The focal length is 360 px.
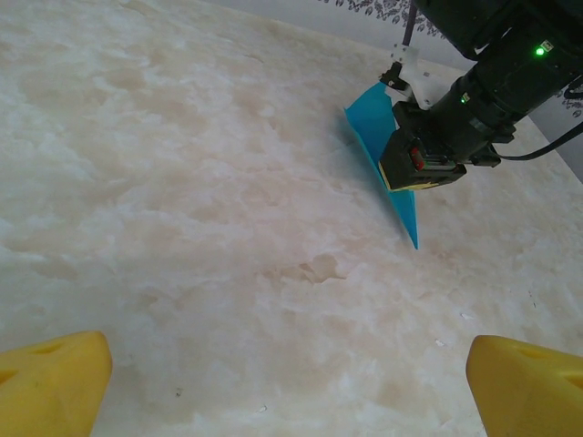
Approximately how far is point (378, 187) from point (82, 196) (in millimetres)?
304

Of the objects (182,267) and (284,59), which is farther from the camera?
(284,59)

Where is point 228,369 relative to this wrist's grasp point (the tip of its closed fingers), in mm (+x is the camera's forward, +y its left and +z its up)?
(155, 41, -69)

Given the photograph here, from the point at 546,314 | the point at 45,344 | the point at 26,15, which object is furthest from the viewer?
the point at 546,314

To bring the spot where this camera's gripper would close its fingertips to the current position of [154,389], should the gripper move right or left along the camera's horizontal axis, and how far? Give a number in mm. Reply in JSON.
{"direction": "left", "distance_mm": 84}

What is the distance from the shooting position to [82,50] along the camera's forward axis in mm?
368

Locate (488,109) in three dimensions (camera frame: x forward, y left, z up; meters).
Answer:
(0.271, -0.155, 0.085)

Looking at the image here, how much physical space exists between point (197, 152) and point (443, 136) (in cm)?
22.5

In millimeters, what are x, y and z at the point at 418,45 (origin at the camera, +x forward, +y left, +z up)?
(683, -256, 339)

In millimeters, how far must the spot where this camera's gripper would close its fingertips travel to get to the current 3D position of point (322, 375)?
197

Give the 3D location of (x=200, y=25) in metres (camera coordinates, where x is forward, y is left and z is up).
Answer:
(0.472, 0.112, 0.260)

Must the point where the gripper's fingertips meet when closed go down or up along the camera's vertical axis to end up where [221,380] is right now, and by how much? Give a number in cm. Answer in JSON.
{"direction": "down", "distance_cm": 7.4}

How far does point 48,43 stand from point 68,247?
238 mm

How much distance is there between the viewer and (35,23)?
36.5cm

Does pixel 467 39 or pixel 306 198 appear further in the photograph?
pixel 306 198

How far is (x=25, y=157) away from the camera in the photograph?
28.0cm

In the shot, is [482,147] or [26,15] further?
[26,15]

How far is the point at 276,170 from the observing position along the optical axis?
1.227 ft

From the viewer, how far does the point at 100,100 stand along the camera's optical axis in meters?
0.340

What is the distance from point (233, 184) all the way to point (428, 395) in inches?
9.86

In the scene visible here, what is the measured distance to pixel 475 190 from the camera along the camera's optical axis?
1.620ft

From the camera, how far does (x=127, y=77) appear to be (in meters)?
0.371

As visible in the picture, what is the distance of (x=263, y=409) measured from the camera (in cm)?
24.3

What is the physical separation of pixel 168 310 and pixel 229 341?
4.9cm

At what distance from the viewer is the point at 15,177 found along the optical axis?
269mm

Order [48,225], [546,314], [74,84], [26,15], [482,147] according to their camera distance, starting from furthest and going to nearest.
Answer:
[546,314]
[26,15]
[74,84]
[482,147]
[48,225]

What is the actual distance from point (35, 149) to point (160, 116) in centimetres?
11.5
